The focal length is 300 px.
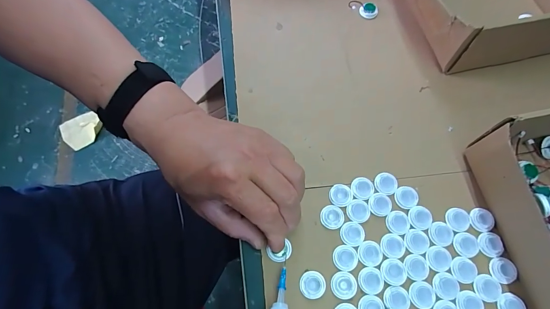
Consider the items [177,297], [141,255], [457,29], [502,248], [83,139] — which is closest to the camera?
[502,248]

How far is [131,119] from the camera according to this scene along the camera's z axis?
0.868 ft

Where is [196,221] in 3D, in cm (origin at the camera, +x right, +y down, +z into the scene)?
(-11.5, 9.9, 44.1)

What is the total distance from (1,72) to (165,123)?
1437 millimetres

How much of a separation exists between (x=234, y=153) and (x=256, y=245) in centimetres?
8.9

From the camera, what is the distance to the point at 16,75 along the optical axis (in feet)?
4.042

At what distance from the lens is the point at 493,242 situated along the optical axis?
277mm

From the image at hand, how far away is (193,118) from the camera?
0.915ft

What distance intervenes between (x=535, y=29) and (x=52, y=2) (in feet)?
1.538

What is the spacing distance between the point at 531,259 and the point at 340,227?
161 mm

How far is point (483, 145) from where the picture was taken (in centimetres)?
27.8

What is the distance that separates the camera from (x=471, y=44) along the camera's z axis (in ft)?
1.016

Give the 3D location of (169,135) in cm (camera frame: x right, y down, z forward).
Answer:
(-9.2, -1.7, 26.3)

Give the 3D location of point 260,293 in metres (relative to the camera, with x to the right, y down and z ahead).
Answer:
(-0.013, 0.126, 0.269)

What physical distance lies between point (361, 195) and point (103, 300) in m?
0.300

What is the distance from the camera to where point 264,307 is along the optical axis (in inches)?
10.34

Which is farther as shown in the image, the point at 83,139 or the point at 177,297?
the point at 83,139

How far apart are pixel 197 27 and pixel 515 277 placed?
4.508ft

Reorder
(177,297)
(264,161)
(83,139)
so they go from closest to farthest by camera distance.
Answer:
(264,161) → (177,297) → (83,139)

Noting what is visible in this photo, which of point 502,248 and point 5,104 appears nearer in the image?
point 502,248

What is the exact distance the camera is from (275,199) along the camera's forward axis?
244 mm

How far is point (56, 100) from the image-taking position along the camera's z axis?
1.193 m

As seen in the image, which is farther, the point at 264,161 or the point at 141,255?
the point at 141,255
